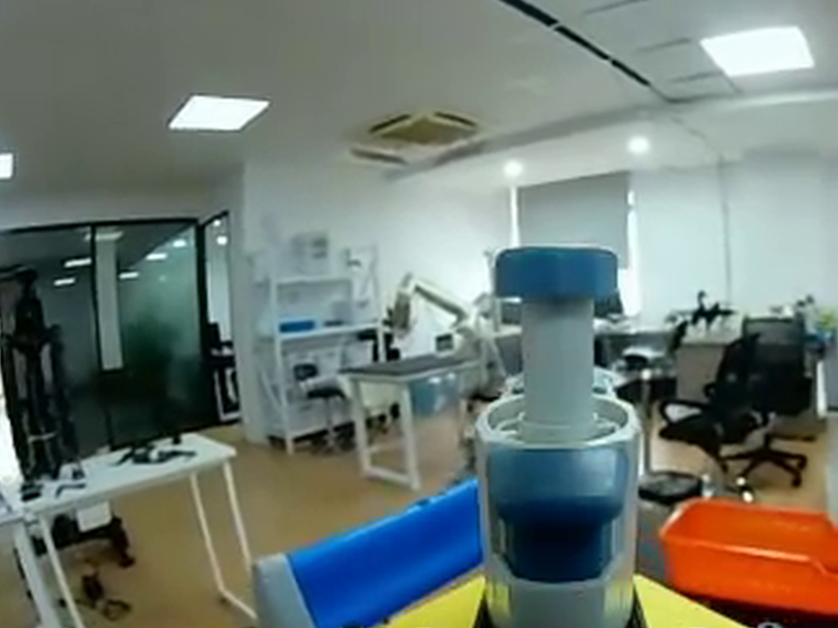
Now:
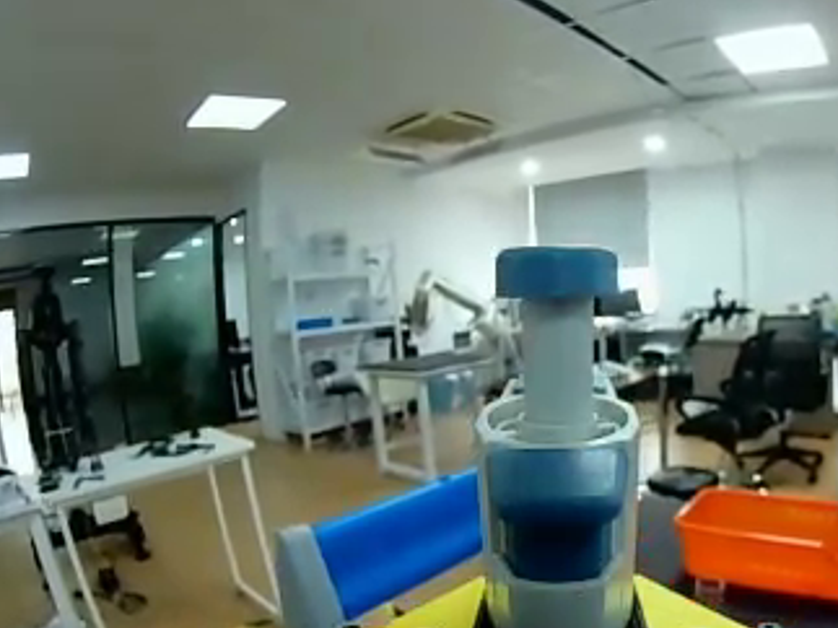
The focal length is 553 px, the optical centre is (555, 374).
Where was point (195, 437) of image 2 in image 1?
[177, 443]
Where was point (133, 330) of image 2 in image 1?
[116, 333]
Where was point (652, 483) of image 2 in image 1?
[640, 488]
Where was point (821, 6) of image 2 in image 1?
[808, 10]
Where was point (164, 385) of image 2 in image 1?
[148, 387]
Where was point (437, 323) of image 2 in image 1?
[419, 325]
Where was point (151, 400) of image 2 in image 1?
[134, 403]
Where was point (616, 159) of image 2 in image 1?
[599, 161]
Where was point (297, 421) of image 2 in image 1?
[279, 425]
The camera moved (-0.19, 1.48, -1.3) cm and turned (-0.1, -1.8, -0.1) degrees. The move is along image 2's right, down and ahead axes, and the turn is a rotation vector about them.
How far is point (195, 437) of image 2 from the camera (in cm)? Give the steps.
In image 1: (177, 443)
Lens distortion: too large to triangulate
Estimated depth ≈ 173.7 cm
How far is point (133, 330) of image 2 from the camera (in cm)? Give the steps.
In image 1: (116, 333)
Lens distortion: too large to triangulate
Estimated depth ≈ 432.8 cm
